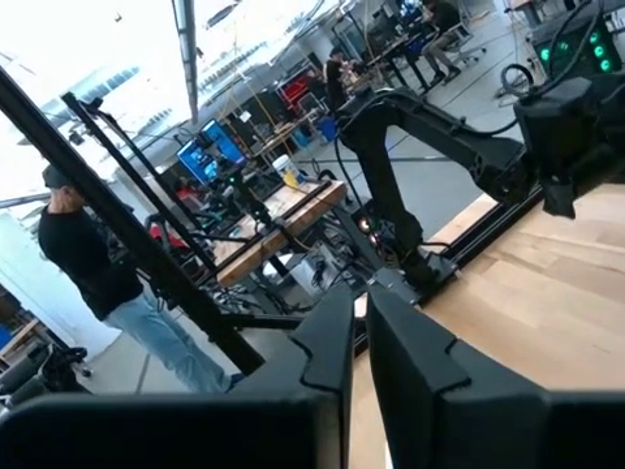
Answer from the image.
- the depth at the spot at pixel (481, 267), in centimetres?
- 80.6 centimetres
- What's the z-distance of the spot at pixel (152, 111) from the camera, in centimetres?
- 484.6 centimetres
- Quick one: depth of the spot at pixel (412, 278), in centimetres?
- 84.3 centimetres
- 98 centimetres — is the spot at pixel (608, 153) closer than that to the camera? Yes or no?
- Yes
